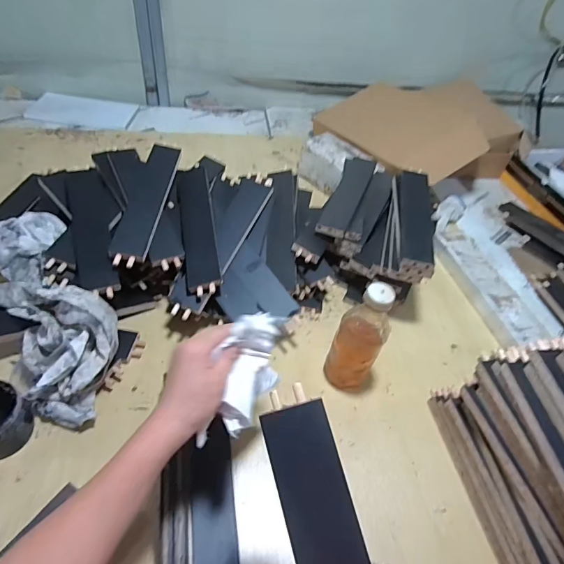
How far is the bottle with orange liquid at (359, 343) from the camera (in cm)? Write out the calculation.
Opposite edges: (386, 283), (335, 387)
Physical span ≈ 17.5 cm
Span in pixels = √((386 - 335)² + (387 - 283)²) = 116 px
Focal length ≈ 400 px
Depth = focal length × physical span / span in pixels = 400 × 17.5 / 116 = 60.3 cm
